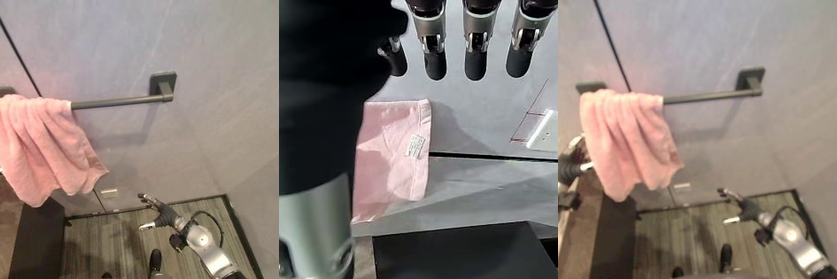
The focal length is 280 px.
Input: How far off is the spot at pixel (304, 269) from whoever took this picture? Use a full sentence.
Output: The spot at pixel (304, 269) sits 3.2 inches from the camera.
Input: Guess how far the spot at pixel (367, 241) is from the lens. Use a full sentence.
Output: The camera is separated from the spot at pixel (367, 241) by 19.6 inches.
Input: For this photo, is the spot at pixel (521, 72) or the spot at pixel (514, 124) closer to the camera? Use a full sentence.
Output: Looking at the spot at pixel (521, 72) and the spot at pixel (514, 124), the camera sits closer to the spot at pixel (521, 72).
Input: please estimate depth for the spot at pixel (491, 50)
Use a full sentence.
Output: The camera sees the spot at pixel (491, 50) at a depth of 14.3 inches.
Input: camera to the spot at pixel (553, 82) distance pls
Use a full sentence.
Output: From the viewpoint of this photo, the spot at pixel (553, 82) is 16.4 inches away.
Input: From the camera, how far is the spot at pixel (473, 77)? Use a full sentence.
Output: The photo places the spot at pixel (473, 77) at a depth of 7.6 inches.
